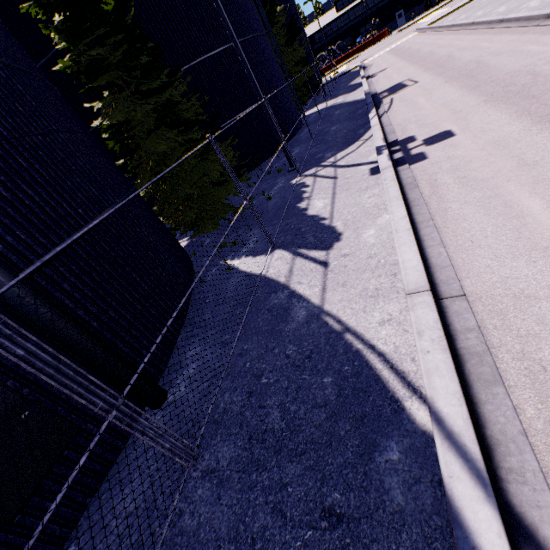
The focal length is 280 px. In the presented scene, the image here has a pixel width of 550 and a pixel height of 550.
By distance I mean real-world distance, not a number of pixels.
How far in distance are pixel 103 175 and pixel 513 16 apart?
69.9 feet

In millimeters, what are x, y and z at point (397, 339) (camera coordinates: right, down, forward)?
(1826, 968, 4102)

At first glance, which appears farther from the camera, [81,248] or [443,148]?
[443,148]

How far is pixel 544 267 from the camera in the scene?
3.65 meters

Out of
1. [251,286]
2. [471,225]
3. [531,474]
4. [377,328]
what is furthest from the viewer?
[251,286]

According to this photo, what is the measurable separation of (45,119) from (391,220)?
7384 millimetres

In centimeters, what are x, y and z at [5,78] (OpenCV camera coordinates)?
(-504, -368, 515)

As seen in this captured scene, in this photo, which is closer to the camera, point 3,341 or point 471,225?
point 3,341

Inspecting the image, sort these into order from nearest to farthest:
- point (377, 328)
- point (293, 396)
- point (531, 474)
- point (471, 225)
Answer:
point (531, 474), point (293, 396), point (377, 328), point (471, 225)

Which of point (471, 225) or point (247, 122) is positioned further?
point (247, 122)

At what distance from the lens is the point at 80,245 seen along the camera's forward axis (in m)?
5.04

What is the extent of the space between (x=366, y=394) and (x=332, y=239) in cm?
429

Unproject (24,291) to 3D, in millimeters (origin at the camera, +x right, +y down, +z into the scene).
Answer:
(-3290, 220, 3611)

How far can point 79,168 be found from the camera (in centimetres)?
591

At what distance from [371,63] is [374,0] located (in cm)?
3997

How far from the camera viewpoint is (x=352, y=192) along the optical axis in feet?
28.6

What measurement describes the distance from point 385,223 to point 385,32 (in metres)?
68.8

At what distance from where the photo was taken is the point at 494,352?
10.4 feet

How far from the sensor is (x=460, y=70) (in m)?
12.5

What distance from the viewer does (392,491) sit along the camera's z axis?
2836 mm

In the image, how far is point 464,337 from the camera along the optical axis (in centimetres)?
339

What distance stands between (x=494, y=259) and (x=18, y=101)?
28.6 feet

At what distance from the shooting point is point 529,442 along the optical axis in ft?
8.03
